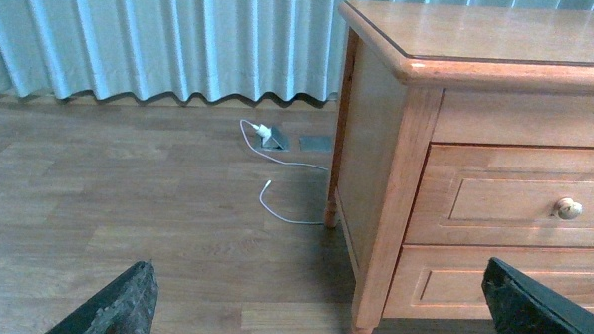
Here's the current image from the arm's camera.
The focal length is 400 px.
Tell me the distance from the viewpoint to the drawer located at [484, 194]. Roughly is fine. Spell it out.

Forty-eight centimetres.

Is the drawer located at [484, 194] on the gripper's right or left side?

Right.

